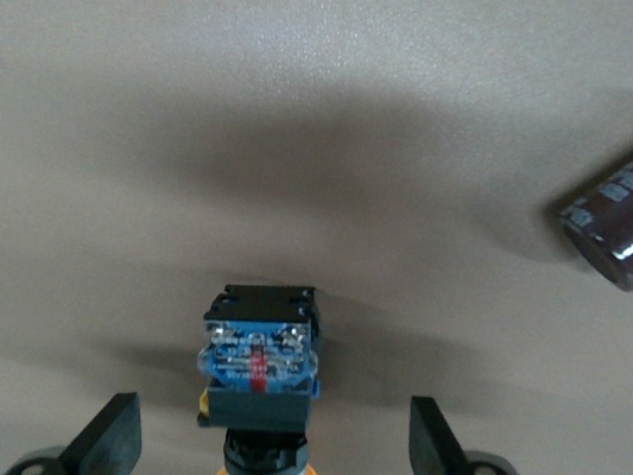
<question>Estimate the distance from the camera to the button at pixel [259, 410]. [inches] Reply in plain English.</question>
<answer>Its depth is about 5.6 inches.</answer>
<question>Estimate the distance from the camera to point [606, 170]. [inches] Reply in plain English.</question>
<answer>Its depth is about 5.6 inches.</answer>
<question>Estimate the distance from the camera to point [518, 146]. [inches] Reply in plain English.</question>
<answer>Its depth is about 5.6 inches.</answer>
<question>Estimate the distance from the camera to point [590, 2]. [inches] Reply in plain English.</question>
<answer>Its depth is about 5.1 inches.</answer>
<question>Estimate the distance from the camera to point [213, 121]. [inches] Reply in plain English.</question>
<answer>Its depth is about 5.8 inches.</answer>
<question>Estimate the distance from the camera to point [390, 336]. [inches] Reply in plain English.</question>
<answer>Its depth is about 6.5 inches.</answer>
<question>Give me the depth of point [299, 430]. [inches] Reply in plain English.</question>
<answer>The depth is 5.6 inches.</answer>
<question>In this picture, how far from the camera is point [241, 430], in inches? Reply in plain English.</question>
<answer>The depth is 5.9 inches.</answer>
